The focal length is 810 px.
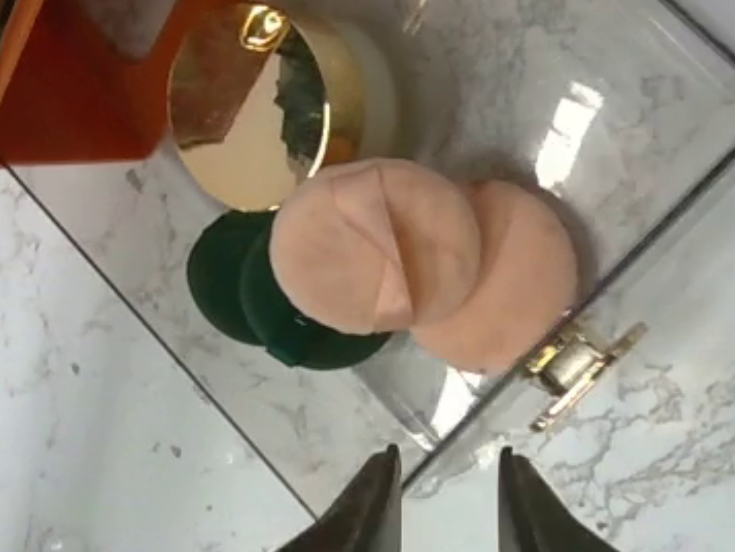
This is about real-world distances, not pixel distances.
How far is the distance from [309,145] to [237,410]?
0.139 metres

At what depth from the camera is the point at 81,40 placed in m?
0.326

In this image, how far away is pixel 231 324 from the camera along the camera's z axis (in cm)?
25.7

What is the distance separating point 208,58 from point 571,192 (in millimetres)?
107

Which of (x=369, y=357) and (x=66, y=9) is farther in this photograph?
(x=66, y=9)

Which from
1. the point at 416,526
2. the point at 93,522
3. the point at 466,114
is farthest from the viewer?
the point at 93,522

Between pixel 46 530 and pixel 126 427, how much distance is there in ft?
0.301

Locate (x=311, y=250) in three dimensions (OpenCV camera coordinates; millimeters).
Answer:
(-14, -7, 223)

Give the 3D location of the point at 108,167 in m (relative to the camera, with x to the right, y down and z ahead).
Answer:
(-0.102, -0.042, 0.338)

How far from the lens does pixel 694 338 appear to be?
21.9cm

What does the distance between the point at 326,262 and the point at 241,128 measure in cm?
4.3

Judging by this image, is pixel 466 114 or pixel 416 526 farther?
pixel 416 526

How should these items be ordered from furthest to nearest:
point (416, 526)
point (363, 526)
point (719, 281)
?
1. point (416, 526)
2. point (719, 281)
3. point (363, 526)

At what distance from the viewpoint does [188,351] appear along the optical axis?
12.98 inches

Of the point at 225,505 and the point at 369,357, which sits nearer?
the point at 369,357

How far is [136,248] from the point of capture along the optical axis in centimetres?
33.6

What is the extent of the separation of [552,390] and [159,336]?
0.614 ft

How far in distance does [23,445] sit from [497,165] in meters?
0.282

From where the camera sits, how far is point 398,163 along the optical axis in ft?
0.692

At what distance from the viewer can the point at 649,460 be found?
230 millimetres

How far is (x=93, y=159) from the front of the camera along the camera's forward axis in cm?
29.6

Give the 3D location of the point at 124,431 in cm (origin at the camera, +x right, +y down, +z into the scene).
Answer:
(-10.5, 6.8, 35.9)

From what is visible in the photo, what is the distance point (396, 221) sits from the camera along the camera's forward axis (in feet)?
0.706
